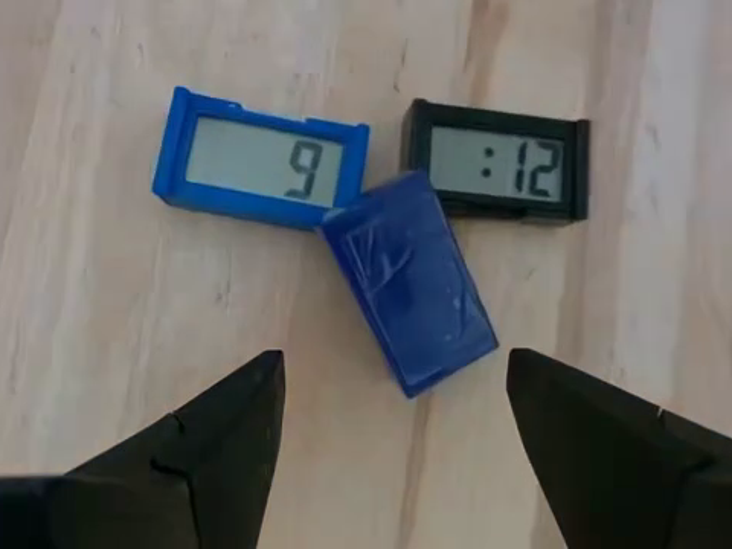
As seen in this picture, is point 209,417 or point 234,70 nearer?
point 209,417

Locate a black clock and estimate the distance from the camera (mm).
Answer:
(497, 160), 173 mm

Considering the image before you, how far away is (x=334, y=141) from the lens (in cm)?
16.1

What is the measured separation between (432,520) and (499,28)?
181mm

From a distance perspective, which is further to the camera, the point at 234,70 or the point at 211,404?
the point at 234,70

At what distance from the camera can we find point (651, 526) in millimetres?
65

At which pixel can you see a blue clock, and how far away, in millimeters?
(263, 157), 157 millimeters

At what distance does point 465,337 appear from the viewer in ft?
0.517

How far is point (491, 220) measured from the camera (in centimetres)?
18.2

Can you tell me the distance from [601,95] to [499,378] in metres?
0.115

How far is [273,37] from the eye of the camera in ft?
0.569

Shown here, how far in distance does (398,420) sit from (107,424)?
0.323 feet

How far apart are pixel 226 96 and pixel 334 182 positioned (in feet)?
0.167

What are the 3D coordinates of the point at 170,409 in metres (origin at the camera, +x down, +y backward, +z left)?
(0.046, -0.163, 0.066)

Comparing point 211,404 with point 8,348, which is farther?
point 8,348

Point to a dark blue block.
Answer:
[409,302]

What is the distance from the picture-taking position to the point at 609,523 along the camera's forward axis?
0.240ft

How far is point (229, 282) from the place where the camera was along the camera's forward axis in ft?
0.553

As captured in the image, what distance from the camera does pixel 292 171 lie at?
158 mm

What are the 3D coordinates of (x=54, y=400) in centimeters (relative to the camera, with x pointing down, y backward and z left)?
(4.2, -15.8, 10.3)
